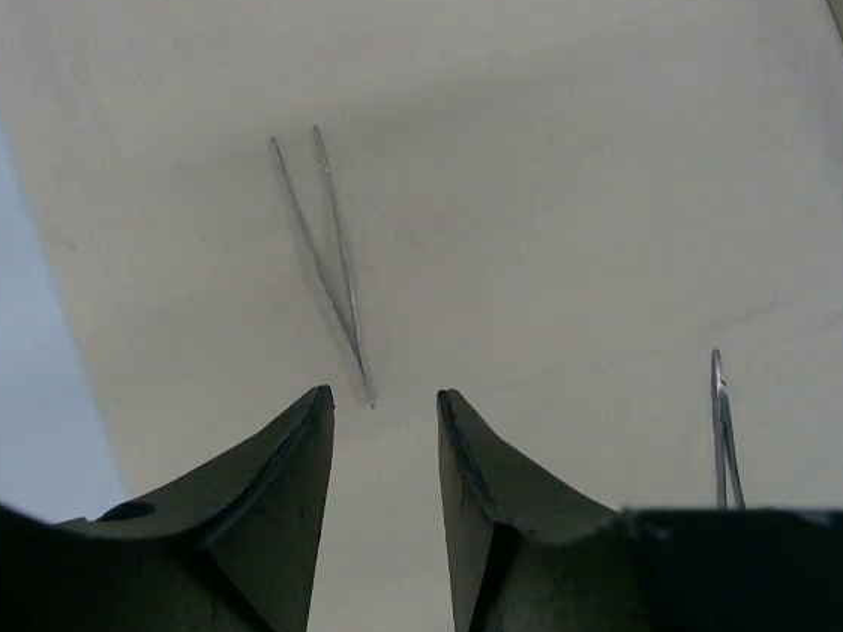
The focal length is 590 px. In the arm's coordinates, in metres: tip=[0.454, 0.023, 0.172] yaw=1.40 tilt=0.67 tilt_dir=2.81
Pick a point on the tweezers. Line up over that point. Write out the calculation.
Tweezers: pixel (354, 340)
Where the gripper would land: (363, 300)
Offset right in the image ≈ -0.005 m
Offset up in the image ≈ -0.020 m
Image right, in the arm's axes = (cos(yaw), sin(yaw)) = (cos(1.40), sin(1.40)) = (0.170, 0.985)
Image up, in the arm's axes = (-sin(yaw), cos(yaw)) = (-0.985, 0.170)
Move = offset right · image right + offset up · image up = -0.005 · (0.170, 0.985) + (-0.020) · (-0.985, 0.170) = (0.019, -0.008) m
Target = tip + move = (0.454, 0.023) + (0.019, -0.008) = (0.473, 0.015) m
Length of the move = √(0.019² + (-0.008)²) = 0.021 m
Lined up before moving (within 0.02 m)? 0.021 ≥ 0.02, so no
